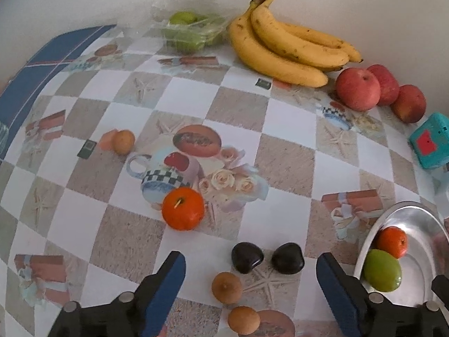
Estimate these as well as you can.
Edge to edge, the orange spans 0.036 meters.
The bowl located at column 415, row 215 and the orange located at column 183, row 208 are 0.278 meters apart.
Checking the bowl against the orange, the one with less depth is the orange.
